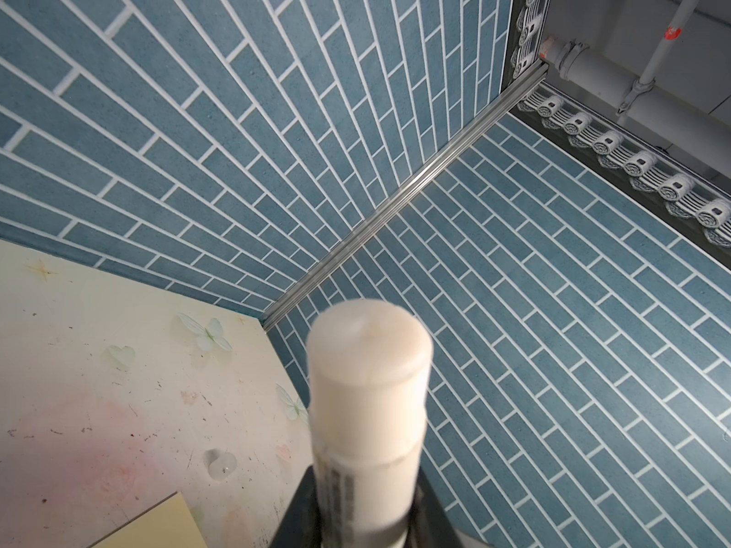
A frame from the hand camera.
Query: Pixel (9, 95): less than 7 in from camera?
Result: No.
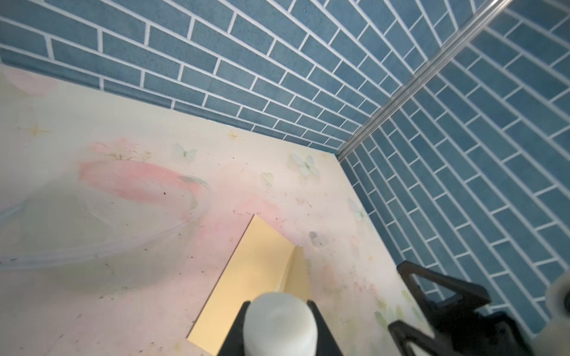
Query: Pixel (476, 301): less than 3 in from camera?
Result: No.
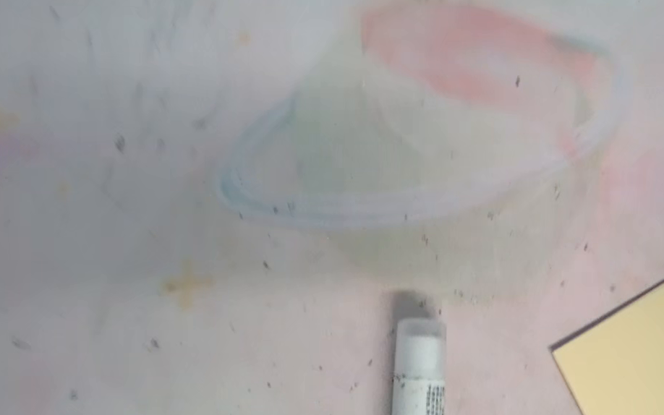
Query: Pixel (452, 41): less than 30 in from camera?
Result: Yes.
